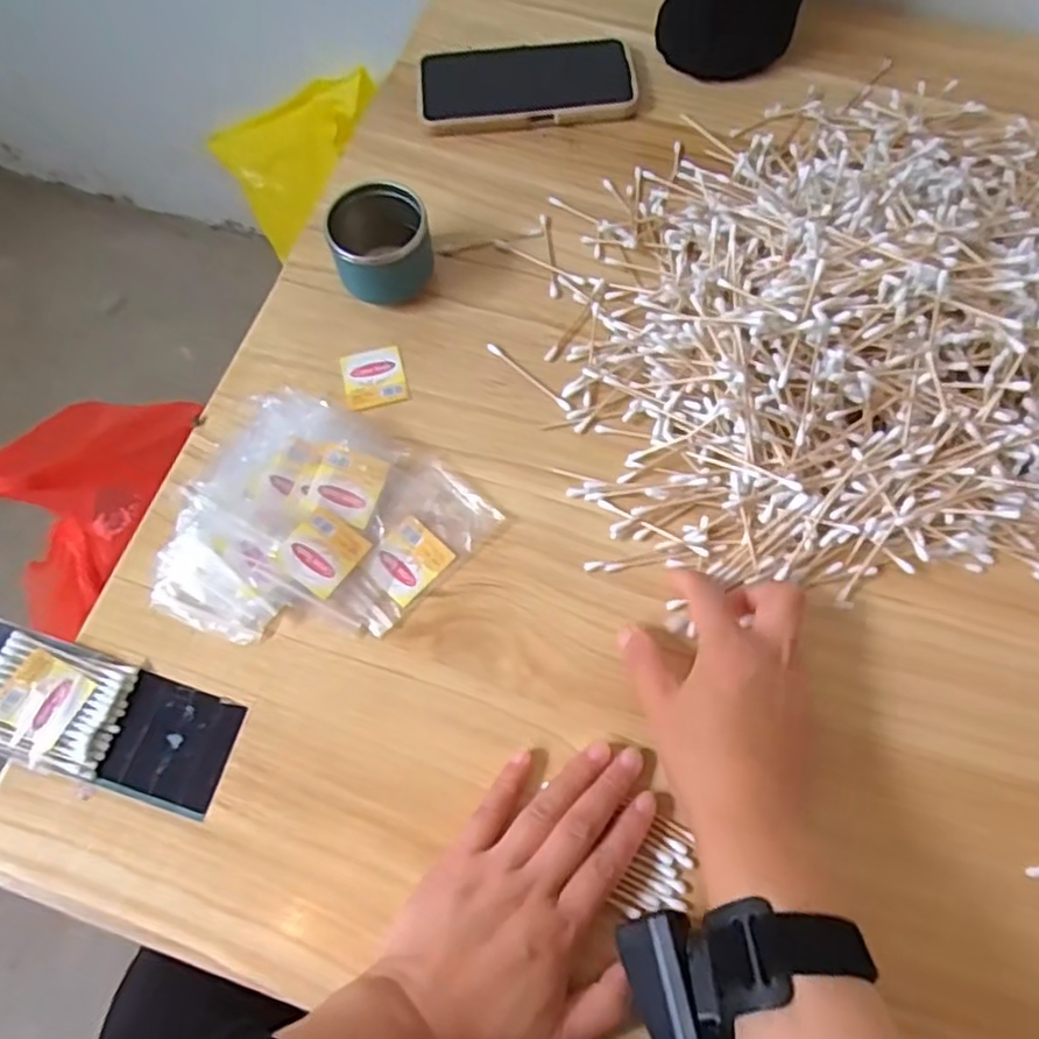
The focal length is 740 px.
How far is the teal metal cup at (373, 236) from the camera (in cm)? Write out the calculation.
Endpoints: (382, 181), (382, 306)
True size: about 8.0 cm
Apparent size = 306 - 181 = 125 px
Distance = focal length * true size / apparent size = 740 * 8.0 / 125 = 47.4 cm
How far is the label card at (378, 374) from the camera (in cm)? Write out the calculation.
Endpoints: (343, 385), (405, 372)
True size: about 4.0 cm
Apparent size = sqrt((405 - 343)^2 + (385 - 372)^2) = 63 px
Distance = focal length * true size / apparent size = 740 * 4.0 / 63 = 47.0 cm
